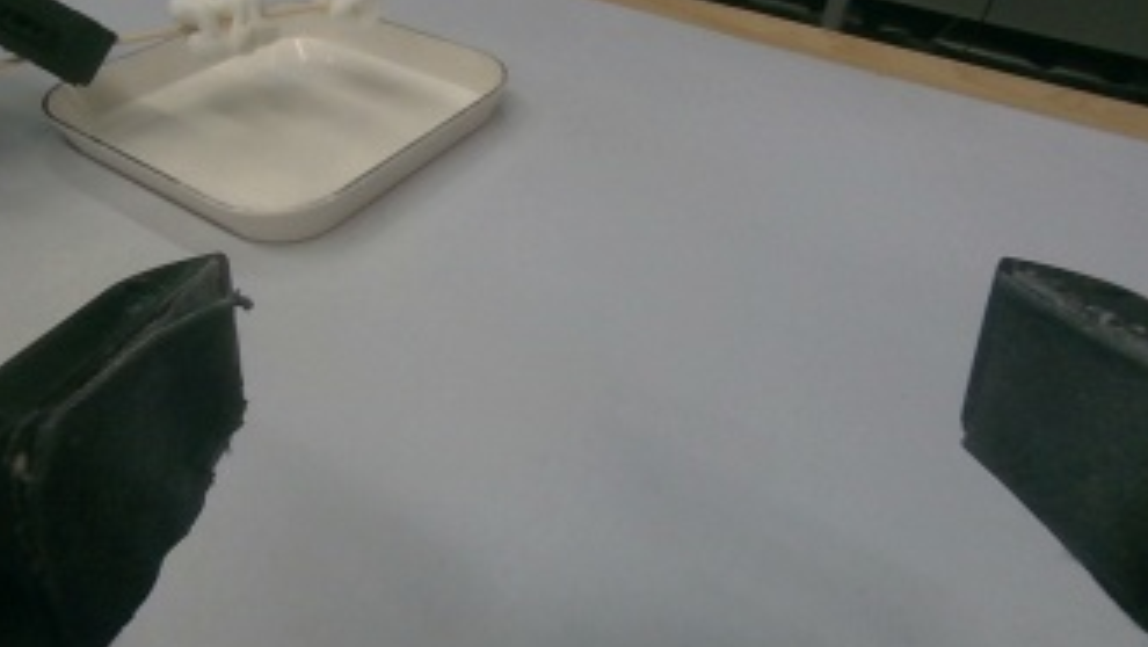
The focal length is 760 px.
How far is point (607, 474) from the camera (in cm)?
19.6
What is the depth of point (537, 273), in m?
0.257
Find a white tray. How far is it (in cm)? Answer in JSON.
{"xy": [273, 133], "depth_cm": 31.8}
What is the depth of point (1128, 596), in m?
0.071
